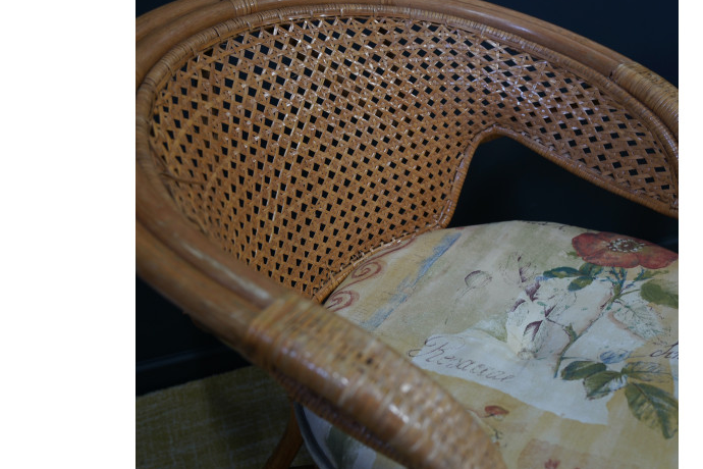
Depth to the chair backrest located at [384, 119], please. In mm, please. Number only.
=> 1020
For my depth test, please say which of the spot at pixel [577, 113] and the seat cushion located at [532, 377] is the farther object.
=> spot at pixel [577, 113]
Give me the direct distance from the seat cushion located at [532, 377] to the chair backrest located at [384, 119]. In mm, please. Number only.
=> 334
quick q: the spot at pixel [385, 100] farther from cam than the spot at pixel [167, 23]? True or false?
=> true
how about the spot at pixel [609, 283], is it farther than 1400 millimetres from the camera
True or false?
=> false
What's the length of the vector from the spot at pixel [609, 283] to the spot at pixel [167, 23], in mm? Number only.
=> 496
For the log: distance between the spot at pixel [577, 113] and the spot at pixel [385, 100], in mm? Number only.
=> 213
